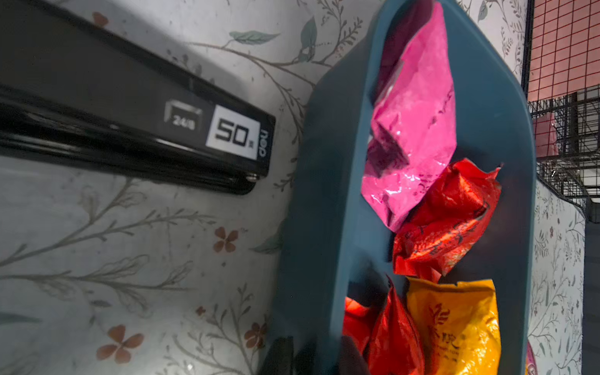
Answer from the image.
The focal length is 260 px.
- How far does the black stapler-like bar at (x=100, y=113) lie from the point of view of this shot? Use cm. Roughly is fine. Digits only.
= 7
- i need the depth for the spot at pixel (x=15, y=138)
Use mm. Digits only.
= 86
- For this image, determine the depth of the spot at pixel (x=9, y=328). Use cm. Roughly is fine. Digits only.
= 9
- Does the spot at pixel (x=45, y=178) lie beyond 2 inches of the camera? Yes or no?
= yes
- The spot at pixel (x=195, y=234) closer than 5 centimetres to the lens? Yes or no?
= no
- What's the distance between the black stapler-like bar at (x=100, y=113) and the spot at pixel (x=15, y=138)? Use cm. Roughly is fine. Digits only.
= 4
